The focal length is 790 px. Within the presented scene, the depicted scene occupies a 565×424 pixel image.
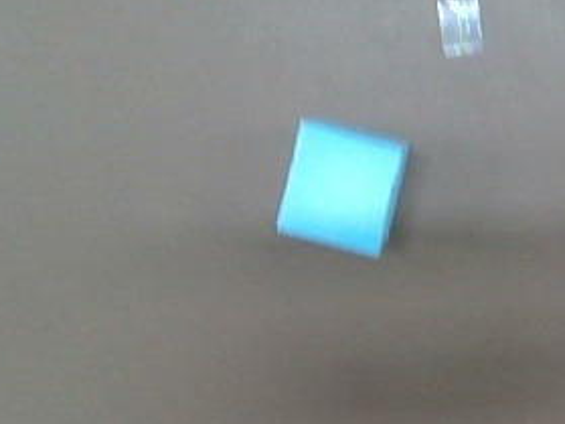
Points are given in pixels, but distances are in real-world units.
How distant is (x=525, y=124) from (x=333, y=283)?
15.6 cm

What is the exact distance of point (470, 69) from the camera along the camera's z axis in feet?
1.53

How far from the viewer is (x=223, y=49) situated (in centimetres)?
49.8

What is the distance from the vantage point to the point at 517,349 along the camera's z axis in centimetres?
48.6

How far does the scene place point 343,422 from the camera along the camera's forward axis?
1.703ft

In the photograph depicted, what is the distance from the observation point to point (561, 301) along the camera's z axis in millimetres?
475

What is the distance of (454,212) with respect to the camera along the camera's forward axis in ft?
1.58

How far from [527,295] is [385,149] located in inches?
5.34

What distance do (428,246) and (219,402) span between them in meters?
0.18

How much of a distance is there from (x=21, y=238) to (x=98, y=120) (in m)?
0.10

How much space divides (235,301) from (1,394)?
18.0 centimetres

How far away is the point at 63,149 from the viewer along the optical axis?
530 millimetres

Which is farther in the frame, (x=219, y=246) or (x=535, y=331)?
(x=219, y=246)

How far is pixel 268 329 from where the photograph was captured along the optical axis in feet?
1.71

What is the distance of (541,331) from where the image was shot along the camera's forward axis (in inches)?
18.92

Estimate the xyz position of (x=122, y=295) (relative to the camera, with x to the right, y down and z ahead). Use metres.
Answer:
(-0.102, 0.056, 0.538)

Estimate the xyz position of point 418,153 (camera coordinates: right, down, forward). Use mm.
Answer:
(84, -36, 482)

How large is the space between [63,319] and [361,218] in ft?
0.74

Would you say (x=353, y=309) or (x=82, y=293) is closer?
(x=353, y=309)

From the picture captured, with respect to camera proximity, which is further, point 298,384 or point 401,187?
point 298,384

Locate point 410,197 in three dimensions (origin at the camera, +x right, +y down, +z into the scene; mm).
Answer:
(80, -9, 487)
